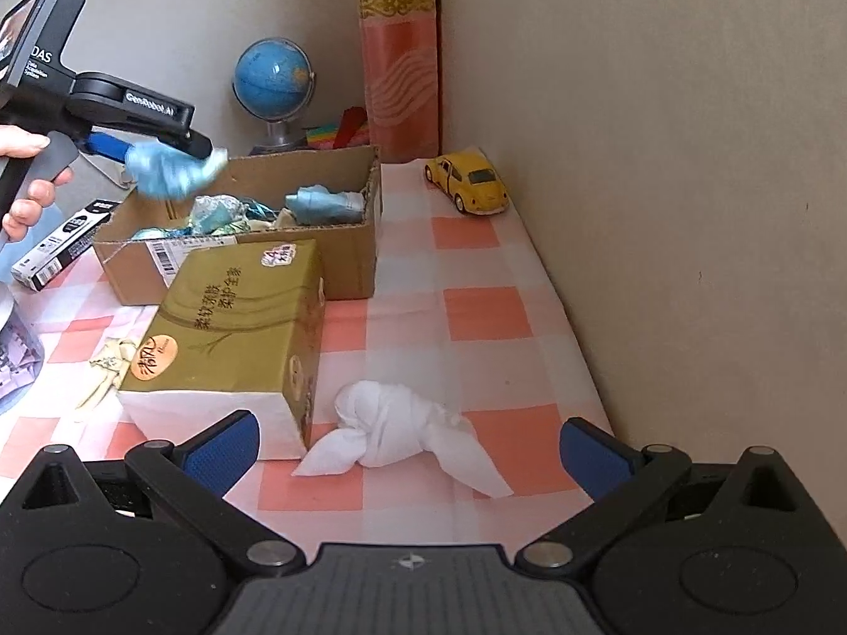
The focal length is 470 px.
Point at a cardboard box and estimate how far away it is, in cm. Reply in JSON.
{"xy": [139, 268], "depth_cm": 32.0}
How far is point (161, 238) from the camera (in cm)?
30.4
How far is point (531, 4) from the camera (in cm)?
31.7
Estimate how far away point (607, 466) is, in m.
0.103
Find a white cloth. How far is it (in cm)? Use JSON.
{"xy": [387, 424], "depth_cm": 21.6}
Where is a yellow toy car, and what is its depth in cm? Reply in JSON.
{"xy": [464, 174], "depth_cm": 42.7}
